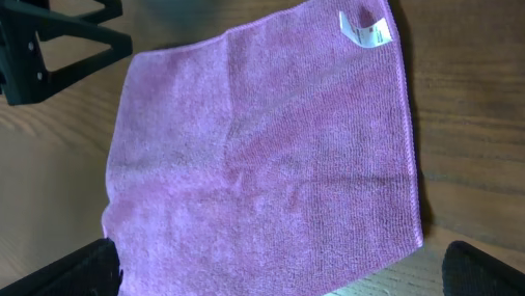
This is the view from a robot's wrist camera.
Along the hand's own axes, what displacement gets it to the small white tag? Right 2.4 inches, up 1.7 inches, forward 6.3 inches.
Is the mauve cloth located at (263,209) found on the right side of the jaws from the camera's view? No.
what depth is the mauve cloth at Approx. 9.9 inches.
